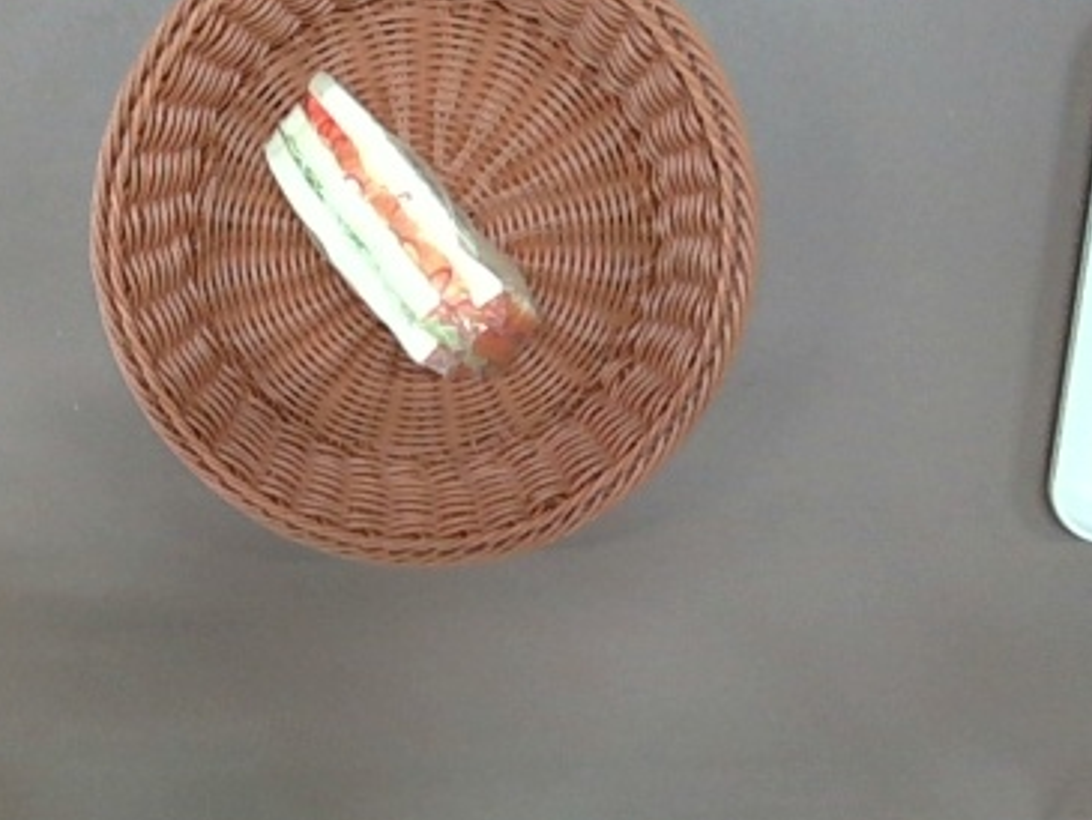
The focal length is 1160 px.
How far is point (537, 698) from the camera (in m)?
0.64
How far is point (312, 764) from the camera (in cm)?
65.6
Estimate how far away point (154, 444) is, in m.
0.60
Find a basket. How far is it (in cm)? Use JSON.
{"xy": [546, 76], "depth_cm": 52.3}
